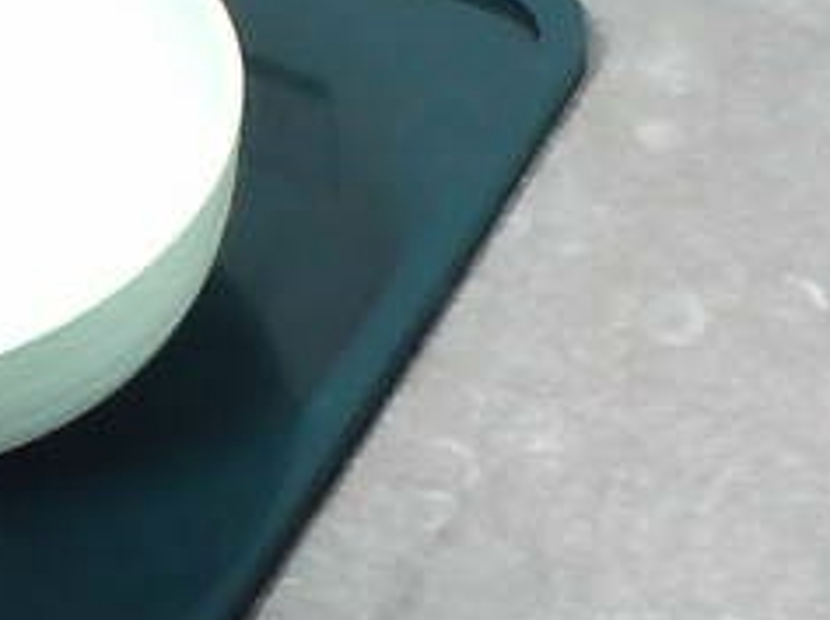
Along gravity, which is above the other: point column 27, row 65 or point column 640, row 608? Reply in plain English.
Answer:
Point column 27, row 65 is higher.
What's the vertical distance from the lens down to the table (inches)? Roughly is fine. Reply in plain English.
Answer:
It's 10 inches up.
